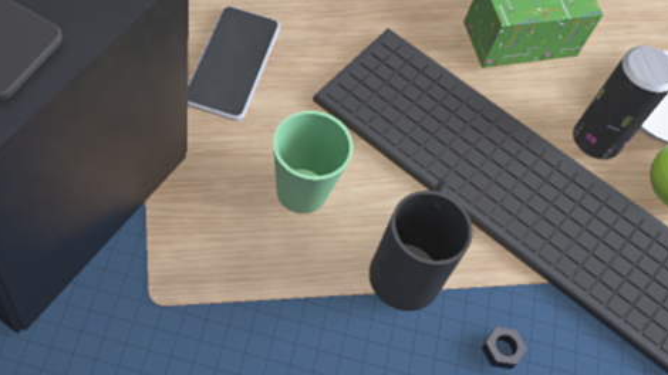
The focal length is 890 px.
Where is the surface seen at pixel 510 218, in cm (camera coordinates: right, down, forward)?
(17.2, 2.9, 89.5)

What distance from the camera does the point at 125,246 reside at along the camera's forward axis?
2.751 ft

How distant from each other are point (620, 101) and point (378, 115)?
0.233m

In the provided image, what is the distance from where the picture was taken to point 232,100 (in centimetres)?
92.5

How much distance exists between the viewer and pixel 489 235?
2.939 ft

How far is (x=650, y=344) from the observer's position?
0.855 m

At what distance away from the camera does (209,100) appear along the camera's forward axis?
920mm

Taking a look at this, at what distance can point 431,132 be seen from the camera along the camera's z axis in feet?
3.052

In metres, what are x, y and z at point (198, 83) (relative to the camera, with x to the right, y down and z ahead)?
(-0.143, -0.111, 0.929)

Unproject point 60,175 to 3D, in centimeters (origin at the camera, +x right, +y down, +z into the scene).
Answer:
(-20.9, -0.9, 66.3)

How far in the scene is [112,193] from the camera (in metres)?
0.777

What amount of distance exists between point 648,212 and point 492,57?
226 millimetres

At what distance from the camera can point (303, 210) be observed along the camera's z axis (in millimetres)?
873

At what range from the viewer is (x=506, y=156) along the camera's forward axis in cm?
92.9
